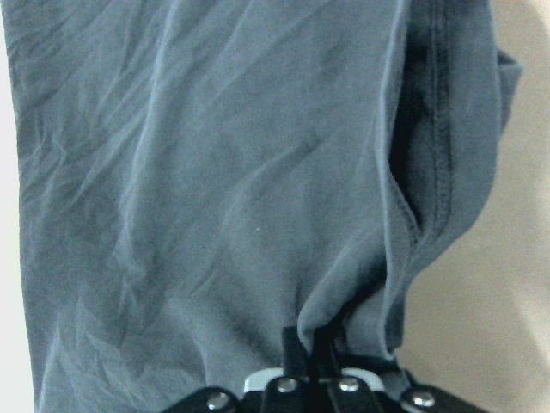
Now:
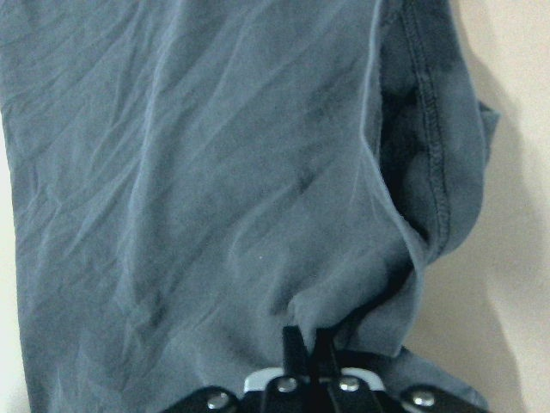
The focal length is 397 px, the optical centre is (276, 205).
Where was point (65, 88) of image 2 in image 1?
[73, 31]
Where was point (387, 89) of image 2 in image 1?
out of view
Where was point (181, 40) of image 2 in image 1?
out of view
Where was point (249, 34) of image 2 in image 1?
out of view
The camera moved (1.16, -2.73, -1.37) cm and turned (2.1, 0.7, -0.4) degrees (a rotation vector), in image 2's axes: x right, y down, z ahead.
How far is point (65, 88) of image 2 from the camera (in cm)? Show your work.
Same point in image 1: (73, 31)
Lens distortion: small
Without the rotation = (73, 31) rotated by (-2.1, -0.7, 0.4) degrees = (71, 46)
Disparity in y = 46 - 88 = -42 px
Pixels from centre = 46 - 205 = -159 px
Depth = (focal length * move down - pixels from centre * move ahead) / disparity = (397 * (-2.73) - (-159) * (-1.37)) / (-42) = (-1083.81 - 217.83) / (-42) = -1301.64 / (-42) = 31.0 cm
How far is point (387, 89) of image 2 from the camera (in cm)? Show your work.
Same point in image 1: out of view, so can't triangulate
Estimated depth ≈ 17.0 cm
